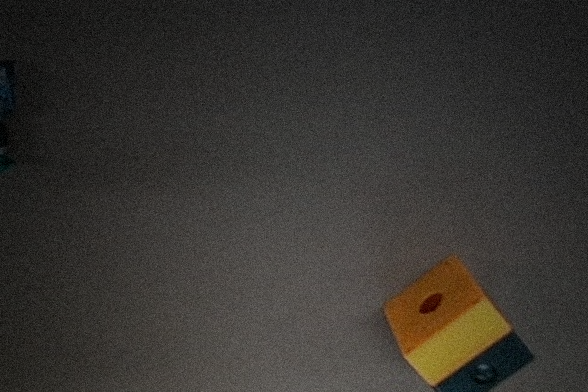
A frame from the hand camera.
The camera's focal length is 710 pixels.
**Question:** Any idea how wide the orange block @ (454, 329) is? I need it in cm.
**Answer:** 7.4 centimeters

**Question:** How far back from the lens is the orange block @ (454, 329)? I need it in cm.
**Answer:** 49.1 centimeters

